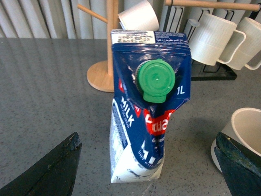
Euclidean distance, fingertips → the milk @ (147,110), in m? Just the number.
0.023
